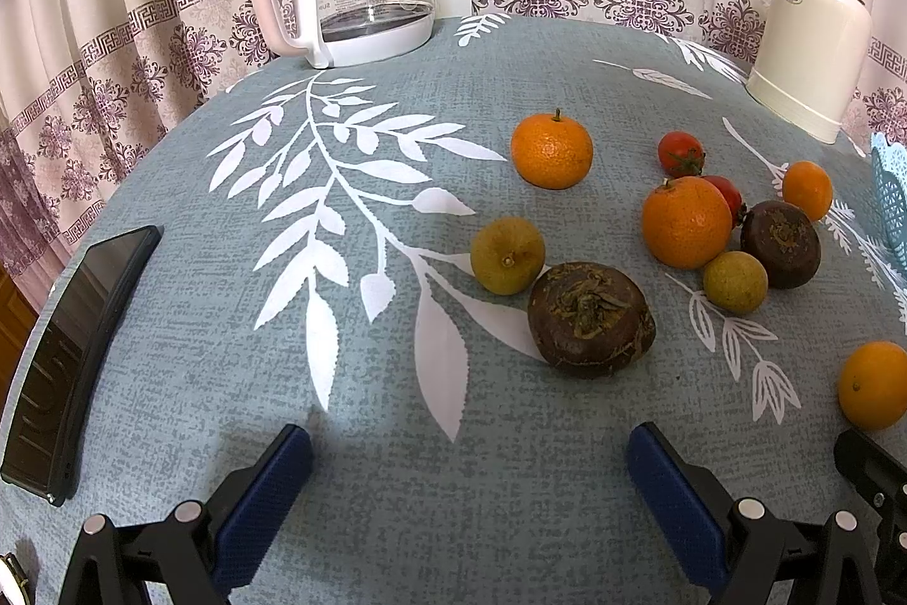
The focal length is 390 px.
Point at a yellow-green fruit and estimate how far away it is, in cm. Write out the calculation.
Position in the image: (508, 248)
Edge pixels: (478, 279), (537, 230)
Apparent size = √((537 − 478)² + (279 − 230)²) = 77 px
Actual size ≈ 2.7 cm
Distance = focal length × actual size / apparent size = 390 × 2.7 / 77 = 13.7 cm
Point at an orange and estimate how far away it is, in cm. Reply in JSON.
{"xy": [550, 148], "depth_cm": 16.1}
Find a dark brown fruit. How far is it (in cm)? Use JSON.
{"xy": [589, 317], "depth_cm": 11.0}
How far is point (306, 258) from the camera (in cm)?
15.6
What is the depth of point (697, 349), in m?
0.125
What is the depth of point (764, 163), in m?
0.197
